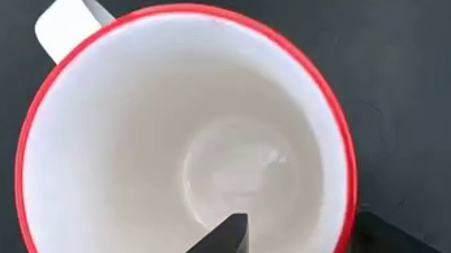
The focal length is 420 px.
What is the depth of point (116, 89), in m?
0.12
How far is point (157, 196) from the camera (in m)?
0.14
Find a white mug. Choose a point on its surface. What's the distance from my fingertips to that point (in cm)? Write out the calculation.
Where the fingertips would meet: pixel (299, 228), depth ≈ 10.9 cm
White mug: pixel (185, 131), depth ≈ 15.0 cm
Forward = object depth − fingertip depth = 15.0 − 10.9 = 4.1 cm
Right of the fingertips ≈ -3.6 cm
Down from the fingertips ≈ -2.8 cm
Straight-line distance = √(forward² + right² + down²) = √(4.1² + (-3.6)² + (-2.8)²) = 6.1 cm
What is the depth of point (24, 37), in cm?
21.7
